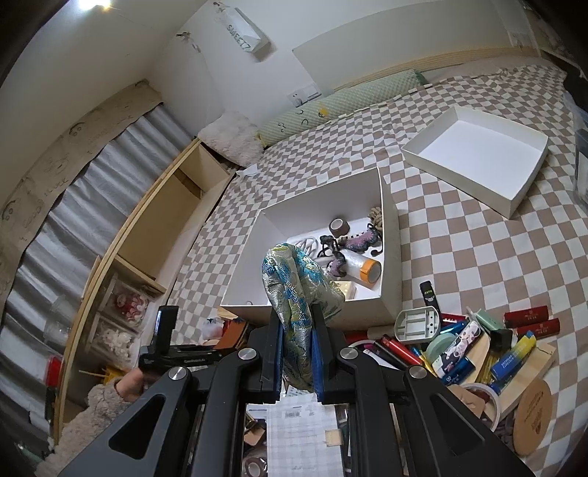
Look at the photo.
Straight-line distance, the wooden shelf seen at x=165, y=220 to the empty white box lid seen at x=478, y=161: one hundred thirty centimetres.
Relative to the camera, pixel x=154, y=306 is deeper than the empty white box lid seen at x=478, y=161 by forty centimetres.
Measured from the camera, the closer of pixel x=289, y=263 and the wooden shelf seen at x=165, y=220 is pixel x=289, y=263.
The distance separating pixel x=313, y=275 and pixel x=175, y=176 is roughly one hundred thirty centimetres.
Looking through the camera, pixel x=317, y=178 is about sixty-nine centimetres away.
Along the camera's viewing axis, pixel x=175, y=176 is one hundred twelve centimetres out.
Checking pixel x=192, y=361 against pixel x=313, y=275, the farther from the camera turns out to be pixel x=192, y=361.
